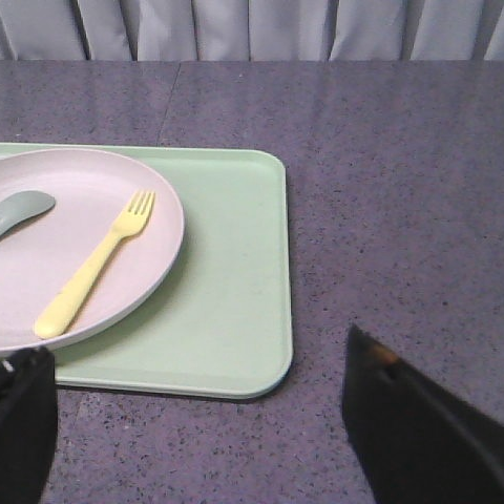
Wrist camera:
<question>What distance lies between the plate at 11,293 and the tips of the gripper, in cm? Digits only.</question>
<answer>29.5</answer>
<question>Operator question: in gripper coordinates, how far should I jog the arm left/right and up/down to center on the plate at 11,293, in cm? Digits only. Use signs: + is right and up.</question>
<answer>-13.3, -9.9</answer>
